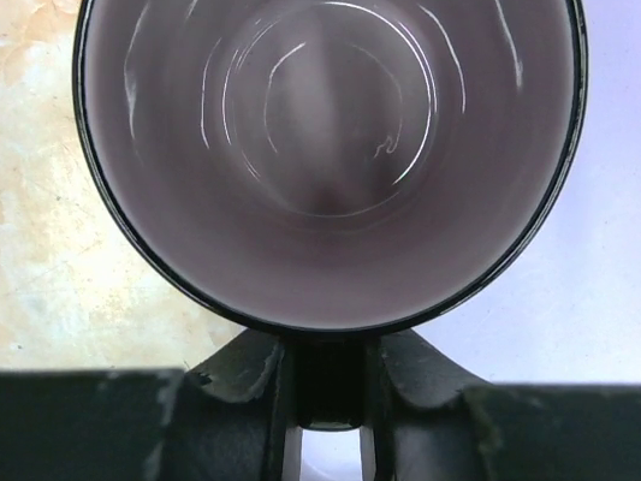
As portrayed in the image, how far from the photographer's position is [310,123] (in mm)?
132

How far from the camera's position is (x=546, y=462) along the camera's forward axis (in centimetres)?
3.1

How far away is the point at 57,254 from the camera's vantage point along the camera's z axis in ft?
0.564

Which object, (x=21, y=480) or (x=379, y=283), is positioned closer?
(x=21, y=480)

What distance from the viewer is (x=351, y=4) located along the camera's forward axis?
12.2 cm

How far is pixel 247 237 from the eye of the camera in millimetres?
108

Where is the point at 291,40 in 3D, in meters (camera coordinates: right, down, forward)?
(-0.008, -0.054, 0.126)

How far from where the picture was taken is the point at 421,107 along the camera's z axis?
0.125 metres

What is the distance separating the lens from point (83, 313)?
0.177 m

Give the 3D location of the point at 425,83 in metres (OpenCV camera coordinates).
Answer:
(0.028, -0.042, 0.123)

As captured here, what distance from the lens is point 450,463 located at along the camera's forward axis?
1.22 inches

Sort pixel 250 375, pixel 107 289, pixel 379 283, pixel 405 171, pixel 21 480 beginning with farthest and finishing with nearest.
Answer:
pixel 107 289, pixel 405 171, pixel 379 283, pixel 250 375, pixel 21 480

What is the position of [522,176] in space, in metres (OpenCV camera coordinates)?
(0.039, -0.013, 0.090)

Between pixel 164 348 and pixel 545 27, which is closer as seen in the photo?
pixel 545 27

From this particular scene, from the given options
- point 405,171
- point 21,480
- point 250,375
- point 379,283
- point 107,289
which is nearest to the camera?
point 21,480

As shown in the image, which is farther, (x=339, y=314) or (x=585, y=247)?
(x=585, y=247)

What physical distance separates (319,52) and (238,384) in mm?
93

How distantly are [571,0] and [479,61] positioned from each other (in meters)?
0.025

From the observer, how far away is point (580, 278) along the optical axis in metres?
0.187

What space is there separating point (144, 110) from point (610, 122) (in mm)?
168

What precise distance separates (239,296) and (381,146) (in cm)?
6.3

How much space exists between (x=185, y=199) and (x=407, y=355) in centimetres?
5.6

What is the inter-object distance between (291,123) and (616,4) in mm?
134
